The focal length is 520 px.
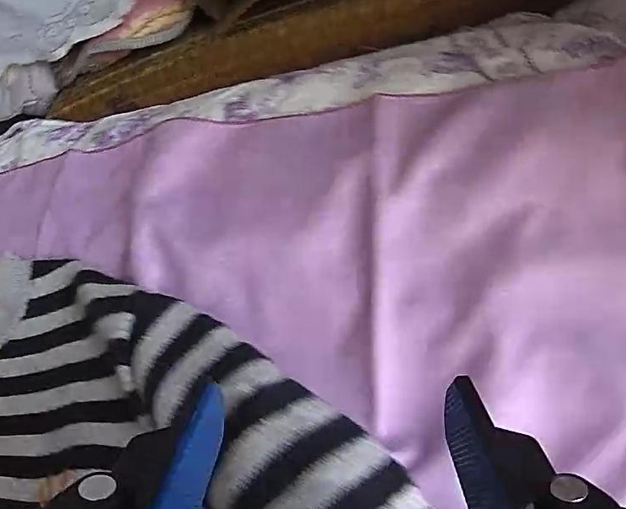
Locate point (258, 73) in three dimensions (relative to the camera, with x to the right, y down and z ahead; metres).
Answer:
(-0.051, -0.164, 0.452)

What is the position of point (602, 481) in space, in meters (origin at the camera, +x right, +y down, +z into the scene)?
(0.114, 0.091, 0.168)

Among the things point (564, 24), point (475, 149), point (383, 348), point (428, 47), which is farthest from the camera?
point (428, 47)

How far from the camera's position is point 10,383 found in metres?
0.281

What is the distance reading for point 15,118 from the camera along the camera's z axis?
0.510m

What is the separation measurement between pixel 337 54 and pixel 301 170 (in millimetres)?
201

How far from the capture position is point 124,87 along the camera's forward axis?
0.457 m

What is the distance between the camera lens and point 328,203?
27.3cm

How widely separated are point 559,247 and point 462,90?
126 mm

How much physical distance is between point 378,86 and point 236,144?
0.101 meters

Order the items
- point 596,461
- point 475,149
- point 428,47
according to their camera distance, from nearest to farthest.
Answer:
1. point 596,461
2. point 475,149
3. point 428,47

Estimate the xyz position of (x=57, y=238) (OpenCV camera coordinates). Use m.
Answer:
(-0.179, -0.012, 0.332)

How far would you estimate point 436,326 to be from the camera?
8.97 inches

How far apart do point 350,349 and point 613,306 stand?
12.4 centimetres

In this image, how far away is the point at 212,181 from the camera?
30.7cm

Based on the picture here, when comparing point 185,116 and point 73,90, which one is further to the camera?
point 73,90

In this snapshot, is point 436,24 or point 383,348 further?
point 436,24

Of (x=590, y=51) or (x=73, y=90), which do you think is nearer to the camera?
(x=590, y=51)

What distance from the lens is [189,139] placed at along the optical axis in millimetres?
327

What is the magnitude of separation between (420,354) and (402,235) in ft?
0.197

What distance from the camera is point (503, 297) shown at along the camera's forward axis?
0.736 feet

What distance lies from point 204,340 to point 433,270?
0.111m

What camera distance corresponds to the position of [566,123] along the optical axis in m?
0.254
